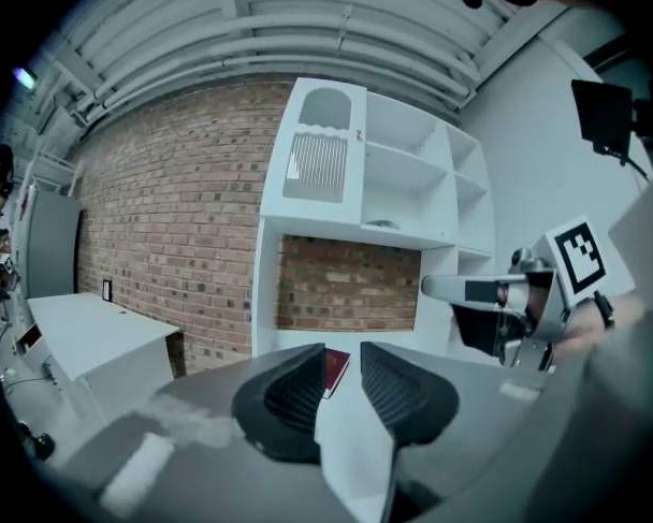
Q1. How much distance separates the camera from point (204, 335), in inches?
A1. 27.3 in.

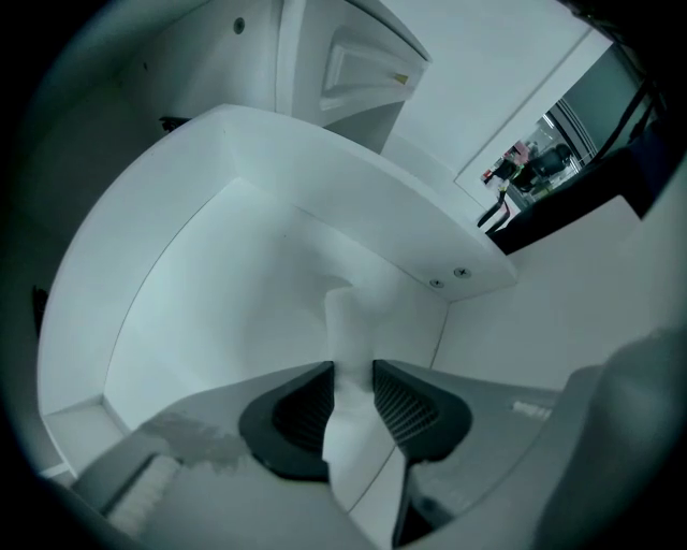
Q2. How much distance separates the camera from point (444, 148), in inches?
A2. 24.8 in.

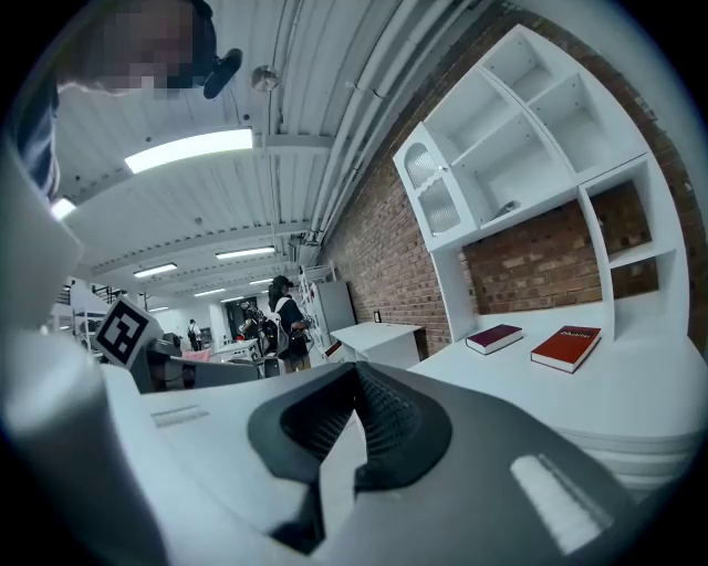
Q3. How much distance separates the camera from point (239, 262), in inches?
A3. 157.8 in.

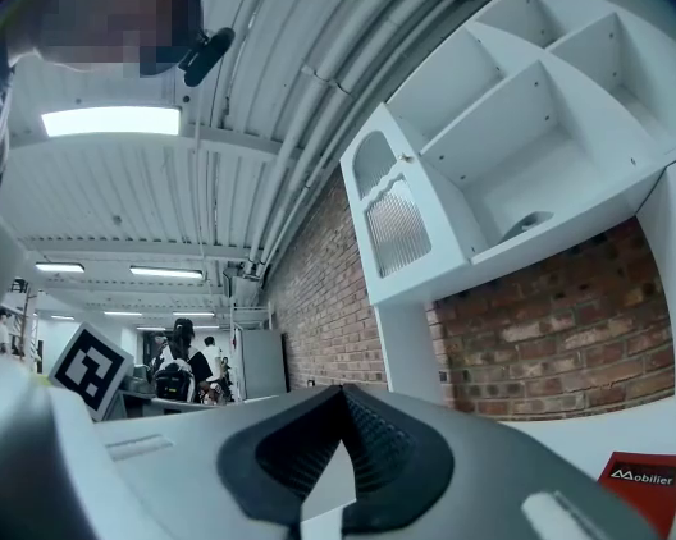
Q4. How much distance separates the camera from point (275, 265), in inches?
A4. 112.1 in.

